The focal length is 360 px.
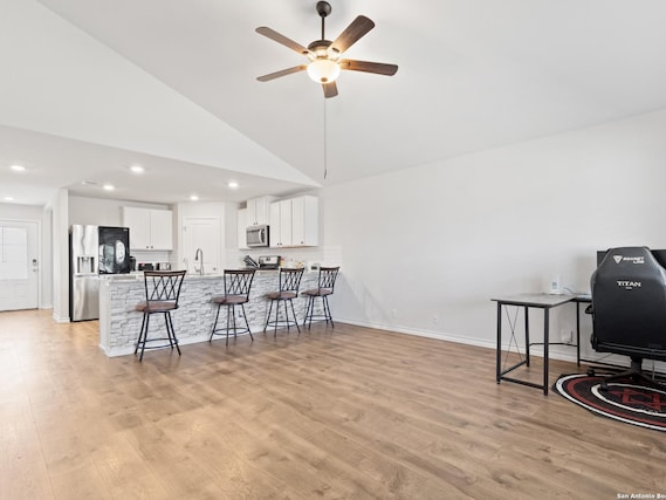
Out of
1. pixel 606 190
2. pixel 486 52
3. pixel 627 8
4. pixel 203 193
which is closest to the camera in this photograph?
pixel 627 8

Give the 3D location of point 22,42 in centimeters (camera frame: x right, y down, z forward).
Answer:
(-295, -197, 348)

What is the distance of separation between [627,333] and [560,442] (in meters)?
1.22

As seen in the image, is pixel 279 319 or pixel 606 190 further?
pixel 279 319

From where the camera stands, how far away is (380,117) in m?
4.27

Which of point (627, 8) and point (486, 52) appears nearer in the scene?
point (627, 8)

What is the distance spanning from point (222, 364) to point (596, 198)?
433cm

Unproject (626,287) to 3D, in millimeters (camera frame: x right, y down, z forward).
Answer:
(2293, 292, 2719)

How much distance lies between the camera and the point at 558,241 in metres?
3.88

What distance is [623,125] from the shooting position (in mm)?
3490

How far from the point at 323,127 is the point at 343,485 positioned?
158 inches

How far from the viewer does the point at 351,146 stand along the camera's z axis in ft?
16.6

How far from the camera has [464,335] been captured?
4652 millimetres

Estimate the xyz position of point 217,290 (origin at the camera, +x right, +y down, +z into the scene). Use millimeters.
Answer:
(-1680, 595, 5238)

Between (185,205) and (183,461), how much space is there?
6.87 meters

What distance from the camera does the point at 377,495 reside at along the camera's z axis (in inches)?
67.5

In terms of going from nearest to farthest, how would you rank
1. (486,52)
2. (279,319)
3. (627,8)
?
(627,8)
(486,52)
(279,319)

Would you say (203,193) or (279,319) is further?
(203,193)

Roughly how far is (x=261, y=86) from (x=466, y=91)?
7.22 ft

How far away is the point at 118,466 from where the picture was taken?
201cm

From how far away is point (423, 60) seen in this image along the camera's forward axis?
3282 mm

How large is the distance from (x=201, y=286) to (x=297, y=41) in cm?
338

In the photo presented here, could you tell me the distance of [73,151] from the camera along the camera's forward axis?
430cm
